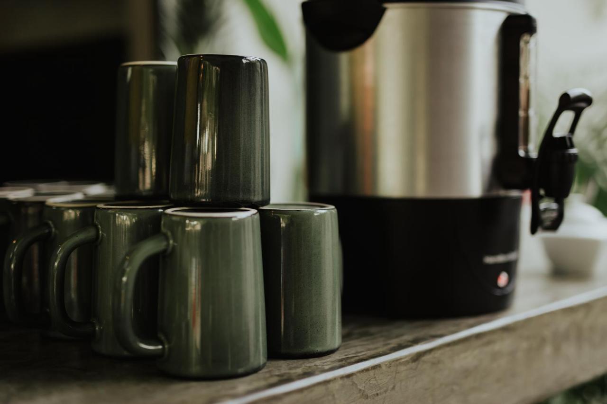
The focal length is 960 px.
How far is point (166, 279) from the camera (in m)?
0.661
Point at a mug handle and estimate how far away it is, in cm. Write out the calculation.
Position in the image: (129, 291)
Endpoints: (130, 352), (141, 241)
Size in the image = sqrt((141 - 130)^2 + (352 - 241)^2) = 112 px
Actual size ≈ 7.5 cm
Distance = focal length * actual size / size in the image = 960 * 7.5 / 112 = 64.3 cm
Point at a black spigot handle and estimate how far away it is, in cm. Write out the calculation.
Position in the image: (556, 164)
Endpoints: (534, 233), (574, 88)
Size in the image = sqrt((574 - 534)^2 + (233 - 88)^2) = 150 px
Actual size ≈ 13.0 cm
Distance = focal length * actual size / size in the image = 960 * 13.0 / 150 = 83.2 cm
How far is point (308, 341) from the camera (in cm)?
70.4
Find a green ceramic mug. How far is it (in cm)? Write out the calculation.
Position in the image: (199, 293)
Endpoints: (197, 377), (203, 209)
Size in the image = sqrt((203 - 197)^2 + (377 - 209)^2) = 168 px
Actual size ≈ 11.4 cm
Distance = focal length * actual size / size in the image = 960 * 11.4 / 168 = 65.1 cm
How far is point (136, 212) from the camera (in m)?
0.695
